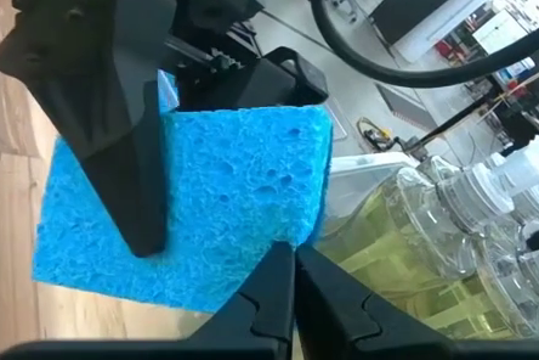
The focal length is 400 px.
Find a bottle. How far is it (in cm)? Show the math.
Position in the image: (404, 243)
Edge pixels: (397, 172), (476, 263)
Size in pixels = √((476 − 397)² + (263 − 172)²) = 121 px
Physical size ≈ 6.3 cm
Depth = focal length × physical size ÷ size in pixels = 400 × 6.3 ÷ 121 = 20.8 cm
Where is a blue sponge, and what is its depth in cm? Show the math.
Position in the image: (248, 157)
Edge pixels: (183, 113), (183, 307)
Size in pixels = 307 − 113 = 194 px
Physical size ≈ 6.1 cm
Depth = focal length × physical size ÷ size in pixels = 400 × 6.1 ÷ 194 = 12.6 cm
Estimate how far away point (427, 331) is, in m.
0.063
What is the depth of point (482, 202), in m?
0.185
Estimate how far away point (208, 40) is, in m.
0.180
